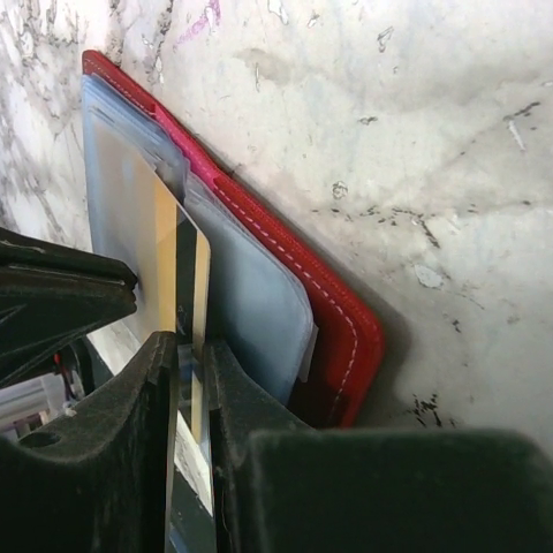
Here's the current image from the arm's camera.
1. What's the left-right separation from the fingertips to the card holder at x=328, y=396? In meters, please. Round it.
right 0.03
